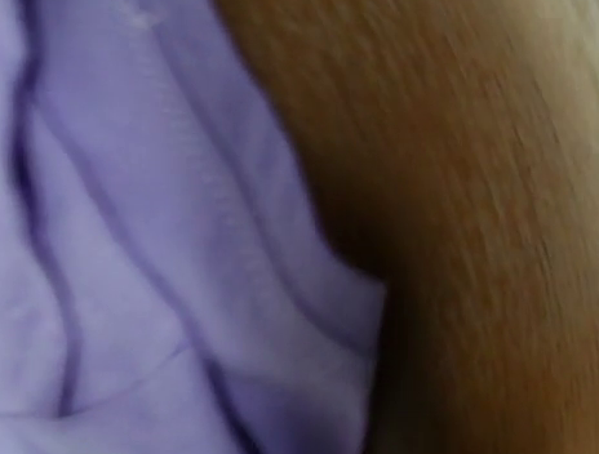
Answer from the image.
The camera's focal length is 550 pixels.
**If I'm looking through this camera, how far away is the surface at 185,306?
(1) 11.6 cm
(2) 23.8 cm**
(1) 11.6 cm

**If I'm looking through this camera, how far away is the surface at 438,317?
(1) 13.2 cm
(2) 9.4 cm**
(2) 9.4 cm

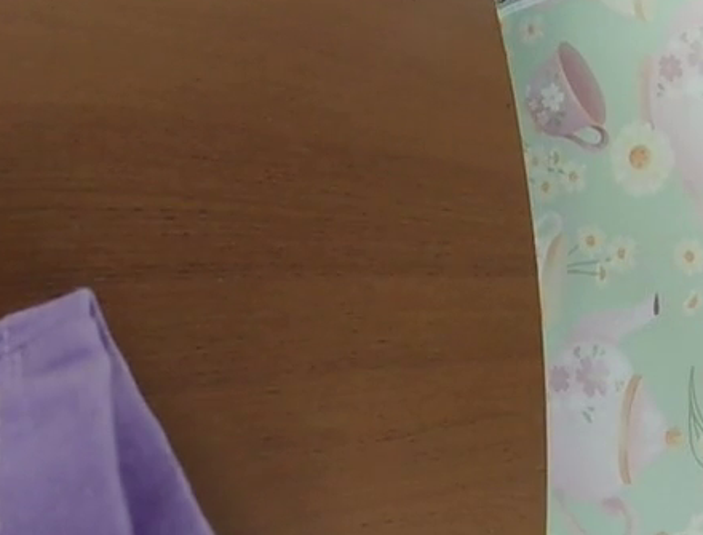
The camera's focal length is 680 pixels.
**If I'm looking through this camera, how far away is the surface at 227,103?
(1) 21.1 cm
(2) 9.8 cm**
(1) 21.1 cm

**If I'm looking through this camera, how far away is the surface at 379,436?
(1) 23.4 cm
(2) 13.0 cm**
(1) 23.4 cm

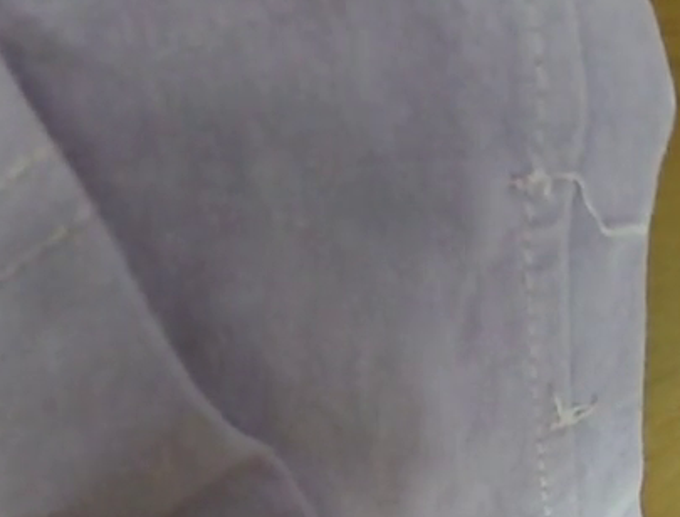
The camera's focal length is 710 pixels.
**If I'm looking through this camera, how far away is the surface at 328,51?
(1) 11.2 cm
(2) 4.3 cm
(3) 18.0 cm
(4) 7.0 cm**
(4) 7.0 cm

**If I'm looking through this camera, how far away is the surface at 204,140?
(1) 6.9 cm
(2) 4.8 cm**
(1) 6.9 cm

